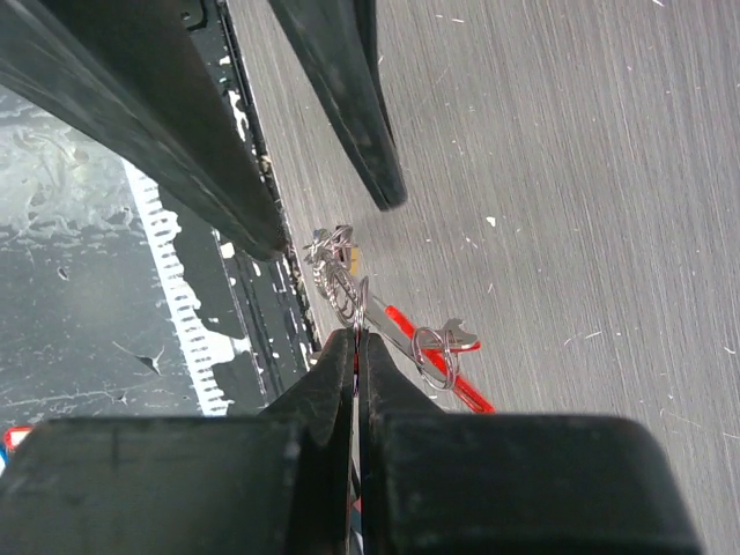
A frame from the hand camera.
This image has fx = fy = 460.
(1) Pixel [54, 97] and pixel [665, 349]: which one is nearer to the camera?
Solution: pixel [54, 97]
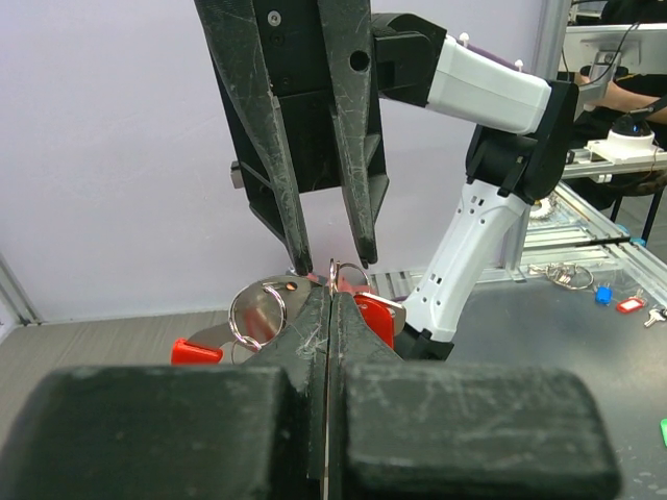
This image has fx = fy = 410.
(2) Pixel [132, 69] and pixel [525, 167]: which one is nearer to the camera?
Solution: pixel [525, 167]
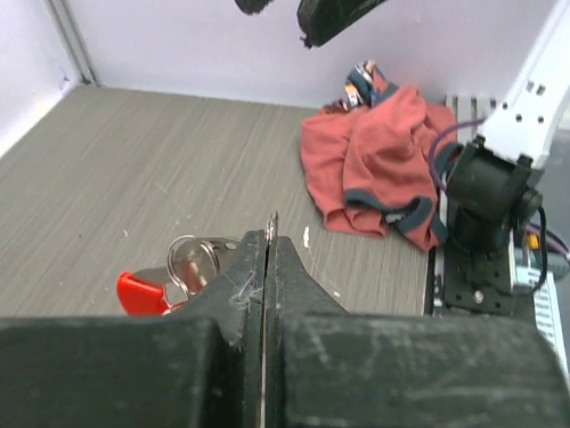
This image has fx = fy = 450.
(3) Pixel [519, 77] and pixel [309, 166]: which one is nearer to the camera?
Solution: pixel [519, 77]
